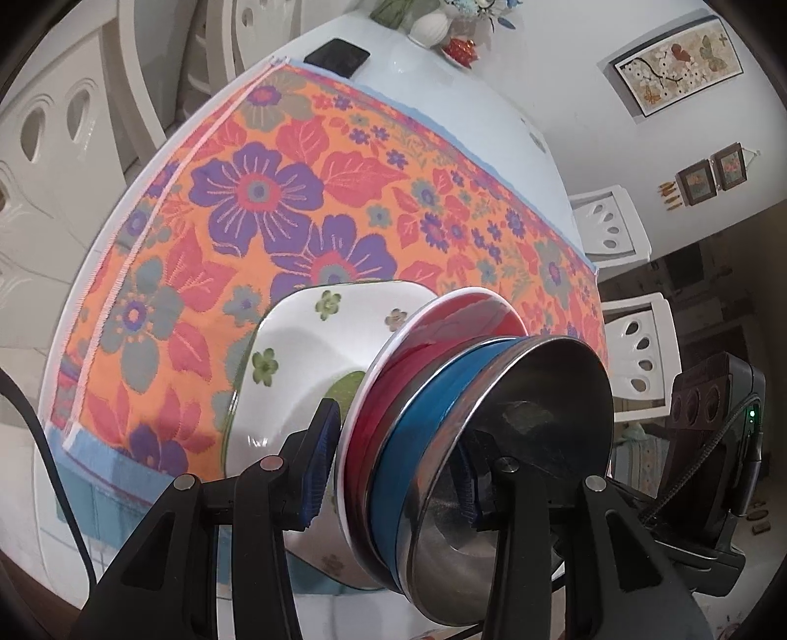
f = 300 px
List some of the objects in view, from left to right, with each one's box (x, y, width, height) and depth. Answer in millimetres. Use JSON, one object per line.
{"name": "floral tablecloth", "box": [48, 62, 558, 442], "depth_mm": 236}
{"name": "white plastic chair", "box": [570, 186, 81, 82], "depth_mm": 789}

